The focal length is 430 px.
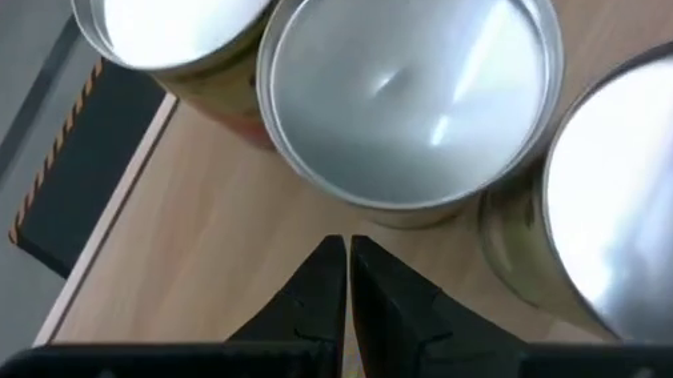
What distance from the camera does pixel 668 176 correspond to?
86 millimetres

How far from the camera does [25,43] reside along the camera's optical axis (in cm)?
131.8

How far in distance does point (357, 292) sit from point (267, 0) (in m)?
0.070

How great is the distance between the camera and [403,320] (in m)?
0.066

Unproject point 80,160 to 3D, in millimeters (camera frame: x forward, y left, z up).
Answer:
(1237, 768, 86)

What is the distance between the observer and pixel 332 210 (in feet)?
0.637

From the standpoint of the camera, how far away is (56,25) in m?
1.304

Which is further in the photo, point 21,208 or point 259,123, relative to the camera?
point 21,208

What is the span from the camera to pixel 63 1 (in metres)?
1.312

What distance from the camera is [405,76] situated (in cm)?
9.6

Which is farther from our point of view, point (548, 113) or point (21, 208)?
point (21, 208)

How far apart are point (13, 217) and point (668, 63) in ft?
5.228

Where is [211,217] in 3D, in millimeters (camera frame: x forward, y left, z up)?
(204, 60, -14)

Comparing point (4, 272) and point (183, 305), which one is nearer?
point (183, 305)

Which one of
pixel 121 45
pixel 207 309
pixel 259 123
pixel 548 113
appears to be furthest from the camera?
pixel 207 309

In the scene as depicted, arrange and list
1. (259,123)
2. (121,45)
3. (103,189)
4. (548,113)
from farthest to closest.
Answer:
(103,189) → (259,123) → (121,45) → (548,113)

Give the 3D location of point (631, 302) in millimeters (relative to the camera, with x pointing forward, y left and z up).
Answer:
(86, -56, -22)

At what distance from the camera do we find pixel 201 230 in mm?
204

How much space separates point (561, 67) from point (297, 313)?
0.072 meters

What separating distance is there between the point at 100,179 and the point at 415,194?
132.9 centimetres

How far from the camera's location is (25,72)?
4.286ft

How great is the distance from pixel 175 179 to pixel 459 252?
0.137m

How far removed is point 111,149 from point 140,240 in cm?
116.4
